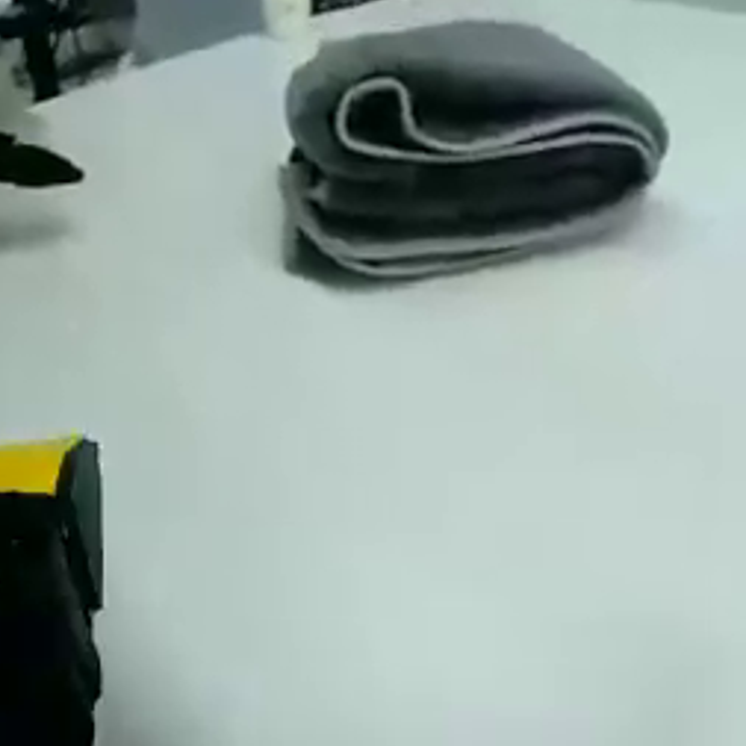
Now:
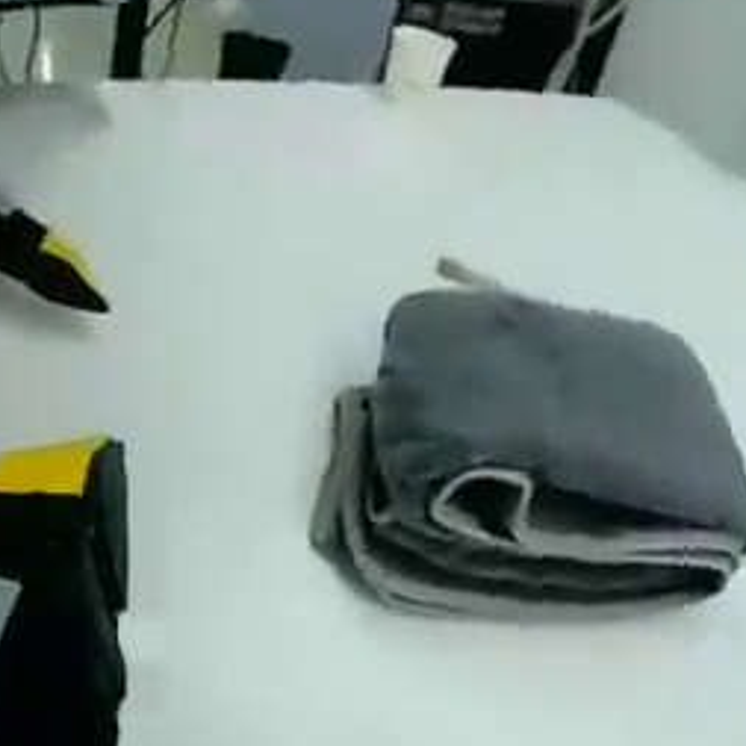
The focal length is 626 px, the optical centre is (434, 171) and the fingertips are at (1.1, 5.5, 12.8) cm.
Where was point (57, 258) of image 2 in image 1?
[28, 146]
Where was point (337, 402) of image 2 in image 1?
[280, 175]
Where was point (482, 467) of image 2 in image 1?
[360, 82]
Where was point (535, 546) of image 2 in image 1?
[444, 150]
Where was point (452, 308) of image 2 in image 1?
[332, 54]
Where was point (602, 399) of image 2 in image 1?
[455, 42]
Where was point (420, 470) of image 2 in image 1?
[318, 105]
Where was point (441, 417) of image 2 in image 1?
[323, 78]
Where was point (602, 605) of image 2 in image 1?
[553, 228]
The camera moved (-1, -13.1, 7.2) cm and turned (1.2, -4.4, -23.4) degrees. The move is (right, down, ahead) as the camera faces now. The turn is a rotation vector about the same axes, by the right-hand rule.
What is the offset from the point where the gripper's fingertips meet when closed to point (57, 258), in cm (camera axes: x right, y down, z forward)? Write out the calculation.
Match in image 1: (28, 146)
Lens distortion: too large to triangulate
Estimated depth ≈ 25.8 cm
Right of the camera ≈ -18.1 cm
Down from the camera ≈ 4.2 cm
Offset = (right, down, depth) − fingertips = (-18.1, 4.2, 25.8) − (1.1, 5.5, 12.8) = (-19.2, -1.3, 13.0) cm
Would the fingertips close on that exact spot? no
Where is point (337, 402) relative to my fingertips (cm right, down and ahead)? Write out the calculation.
Match in image 1: (280, 175)
Lens distortion: small
Corrected for the turn = (280, 175) rotated by (-1.2, 4.4, 23.4) degrees = (337, 137)
Shift in y = 137 − 402 = -265 px
Pixels from centre = 137 − 171 = -34 px
Depth = (focal length × move down − pixels from centre × move ahead) ÷ shift = (626 × (-13.1) − (-34) × 7.2) ÷ (-265) = (-8200.6 − (-244.8)) ÷ (-265) = -7955.8 ÷ (-265) = 30.0 cm
Right of the camera ≈ -4.9 cm
Down from the camera ≈ 11.8 cm
Offset = (right, down, depth) − fingertips = (-4.9, 11.8, 30.0) − (1.1, 5.5, 12.8) = (-6.0, 6.3, 17.2) cm
Would the fingertips close on that exact spot? no
